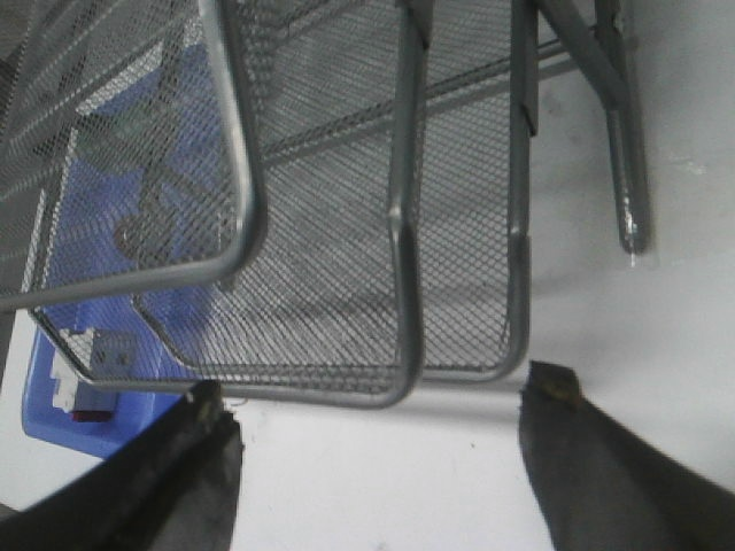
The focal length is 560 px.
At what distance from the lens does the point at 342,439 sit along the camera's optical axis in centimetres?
30.5

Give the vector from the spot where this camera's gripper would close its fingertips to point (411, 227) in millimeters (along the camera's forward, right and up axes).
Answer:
(19, 8, 40)

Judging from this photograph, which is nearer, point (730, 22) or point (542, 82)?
point (730, 22)

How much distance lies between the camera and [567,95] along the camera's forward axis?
26.3 cm

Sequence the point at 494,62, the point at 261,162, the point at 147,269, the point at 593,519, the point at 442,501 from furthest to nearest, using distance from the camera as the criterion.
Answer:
the point at 494,62
the point at 442,501
the point at 147,269
the point at 261,162
the point at 593,519

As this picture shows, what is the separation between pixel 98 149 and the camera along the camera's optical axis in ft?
0.69

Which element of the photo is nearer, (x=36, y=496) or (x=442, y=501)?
(x=442, y=501)

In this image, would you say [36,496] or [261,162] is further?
[36,496]

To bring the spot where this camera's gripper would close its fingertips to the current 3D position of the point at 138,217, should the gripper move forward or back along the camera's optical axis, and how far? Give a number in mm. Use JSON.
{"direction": "forward", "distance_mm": 55}

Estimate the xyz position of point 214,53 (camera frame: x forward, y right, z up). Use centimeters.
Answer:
(10.8, -2.8, 4.0)

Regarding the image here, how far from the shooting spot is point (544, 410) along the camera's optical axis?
0.313 ft

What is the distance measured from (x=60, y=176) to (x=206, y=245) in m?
0.13

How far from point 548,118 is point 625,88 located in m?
0.04

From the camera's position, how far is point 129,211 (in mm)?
178

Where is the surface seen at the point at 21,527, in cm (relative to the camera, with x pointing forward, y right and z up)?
(6.8, -4.1, -3.2)

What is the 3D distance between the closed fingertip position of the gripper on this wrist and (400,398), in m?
0.03

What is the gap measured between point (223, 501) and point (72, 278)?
127 millimetres

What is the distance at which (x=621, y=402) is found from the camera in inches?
8.53

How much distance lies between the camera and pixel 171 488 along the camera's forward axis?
82 millimetres

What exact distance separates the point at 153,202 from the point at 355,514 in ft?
0.65

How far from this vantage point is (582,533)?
3.26 inches

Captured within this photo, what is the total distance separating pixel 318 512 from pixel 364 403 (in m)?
0.16

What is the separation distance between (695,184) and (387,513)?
0.650ft

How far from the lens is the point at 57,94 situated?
26.1 cm

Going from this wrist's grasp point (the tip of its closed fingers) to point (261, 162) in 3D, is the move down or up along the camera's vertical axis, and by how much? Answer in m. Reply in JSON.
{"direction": "up", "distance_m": 0.053}

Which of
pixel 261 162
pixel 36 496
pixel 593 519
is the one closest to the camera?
pixel 593 519

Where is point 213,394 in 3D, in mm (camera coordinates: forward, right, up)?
(103, -27, -24)
